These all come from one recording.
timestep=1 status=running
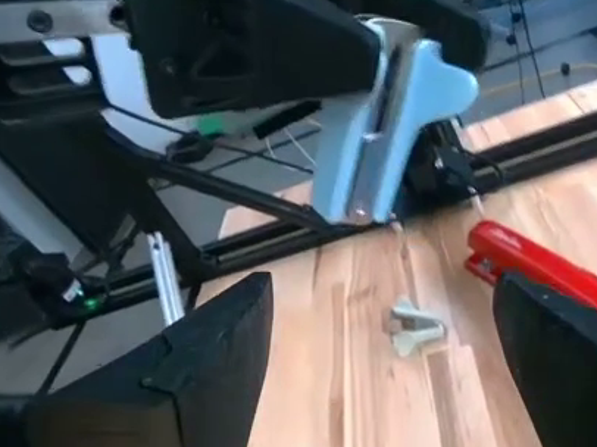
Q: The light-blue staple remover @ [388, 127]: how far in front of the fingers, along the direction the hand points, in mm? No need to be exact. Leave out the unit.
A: 29
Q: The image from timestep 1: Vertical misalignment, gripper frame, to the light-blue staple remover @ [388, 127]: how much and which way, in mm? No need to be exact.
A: 31 up
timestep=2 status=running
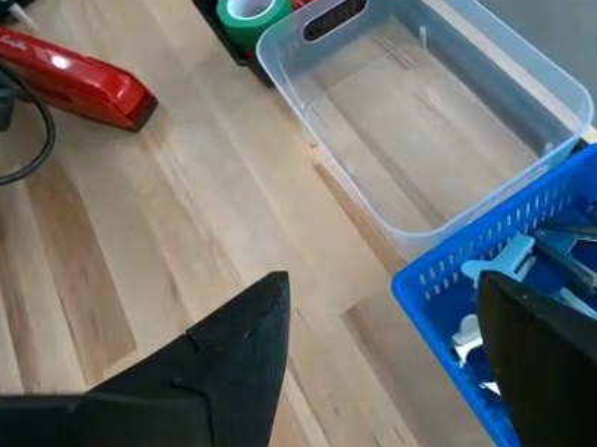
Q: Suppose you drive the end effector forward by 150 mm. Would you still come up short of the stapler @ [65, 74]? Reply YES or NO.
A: YES
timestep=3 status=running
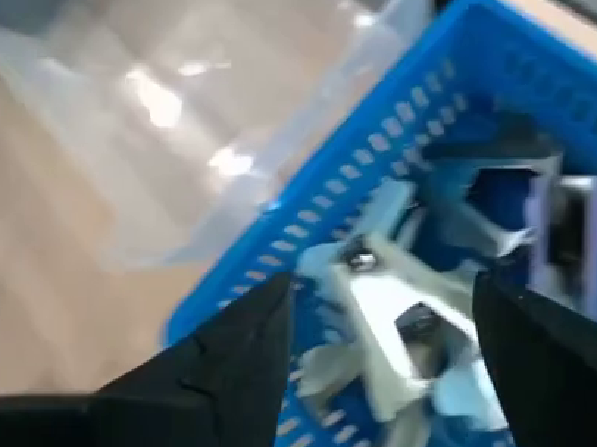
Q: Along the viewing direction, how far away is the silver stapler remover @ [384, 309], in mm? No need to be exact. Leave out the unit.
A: 147
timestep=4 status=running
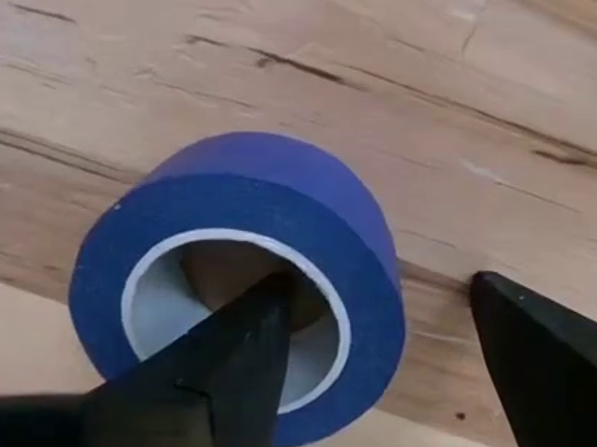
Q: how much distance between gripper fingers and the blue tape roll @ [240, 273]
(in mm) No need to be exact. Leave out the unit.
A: 35
